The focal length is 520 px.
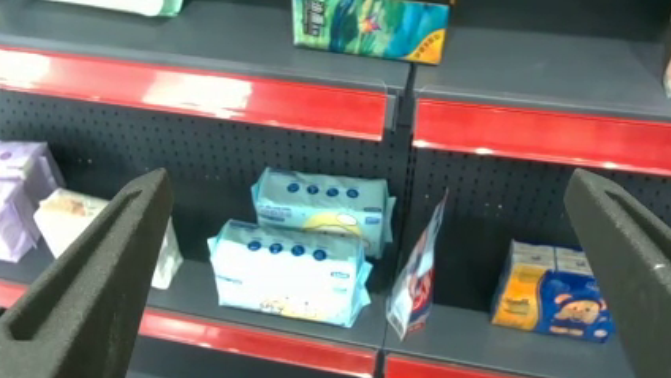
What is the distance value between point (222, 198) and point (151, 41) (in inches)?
17.68

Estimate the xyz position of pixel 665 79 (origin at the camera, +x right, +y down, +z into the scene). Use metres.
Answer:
(0.277, -0.092, 0.441)

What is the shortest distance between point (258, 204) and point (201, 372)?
0.512 meters

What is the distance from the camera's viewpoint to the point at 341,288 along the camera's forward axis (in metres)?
0.678

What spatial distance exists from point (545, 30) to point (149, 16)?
398 millimetres

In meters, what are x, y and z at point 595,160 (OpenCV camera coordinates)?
(0.207, -0.023, 0.416)

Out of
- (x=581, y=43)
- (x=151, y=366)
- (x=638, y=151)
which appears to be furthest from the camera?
(x=151, y=366)

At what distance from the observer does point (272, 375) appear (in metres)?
1.077

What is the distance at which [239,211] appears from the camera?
0.914 metres

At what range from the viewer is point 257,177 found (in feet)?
2.810

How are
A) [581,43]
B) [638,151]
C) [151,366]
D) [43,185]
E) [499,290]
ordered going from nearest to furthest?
[638,151], [581,43], [499,290], [43,185], [151,366]

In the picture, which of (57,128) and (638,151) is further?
(57,128)

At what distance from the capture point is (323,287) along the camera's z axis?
0.685m

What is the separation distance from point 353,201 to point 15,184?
53.3 centimetres

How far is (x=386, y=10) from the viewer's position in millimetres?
444

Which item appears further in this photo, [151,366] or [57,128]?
[151,366]

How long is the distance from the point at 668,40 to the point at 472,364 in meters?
0.442

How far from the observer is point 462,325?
0.740 m

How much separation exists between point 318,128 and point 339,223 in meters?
0.333

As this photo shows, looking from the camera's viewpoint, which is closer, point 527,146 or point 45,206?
point 527,146

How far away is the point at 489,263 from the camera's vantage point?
82.0 cm

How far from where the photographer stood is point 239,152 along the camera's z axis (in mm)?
836

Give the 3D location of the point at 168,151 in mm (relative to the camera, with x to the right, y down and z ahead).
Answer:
(-278, -63, 866)
